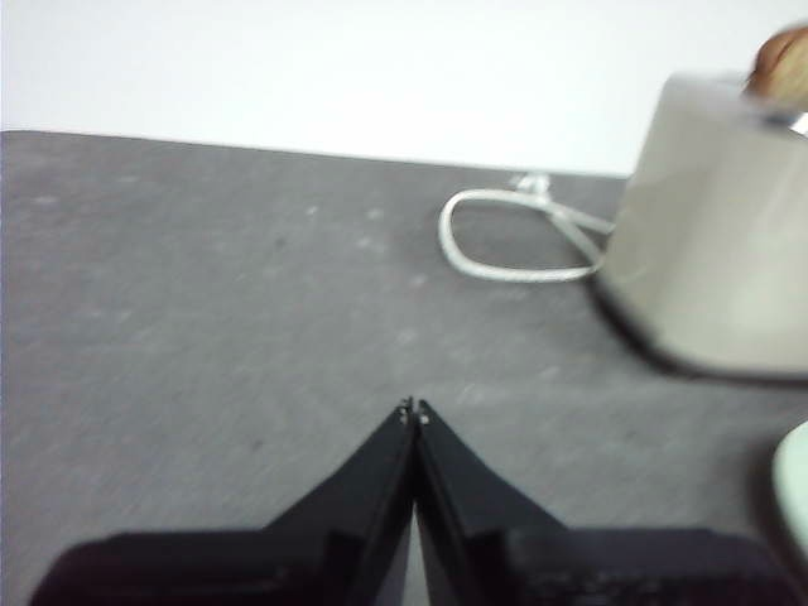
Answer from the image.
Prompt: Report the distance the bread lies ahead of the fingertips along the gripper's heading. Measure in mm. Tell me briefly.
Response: 316 mm ahead.

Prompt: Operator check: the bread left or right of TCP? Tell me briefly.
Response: Right!

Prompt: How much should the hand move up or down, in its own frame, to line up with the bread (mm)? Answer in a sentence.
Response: Offset is 78 mm up.

